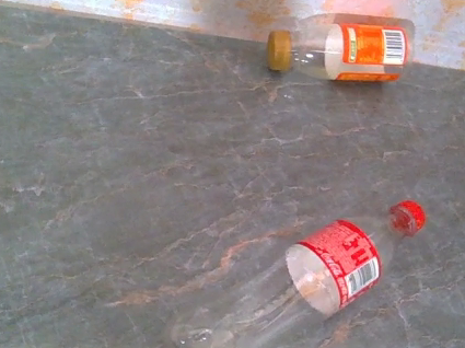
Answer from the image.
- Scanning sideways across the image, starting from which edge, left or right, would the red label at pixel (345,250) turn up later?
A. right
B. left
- B. left
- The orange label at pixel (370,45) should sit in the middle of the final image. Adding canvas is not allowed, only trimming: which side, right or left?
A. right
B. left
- B. left
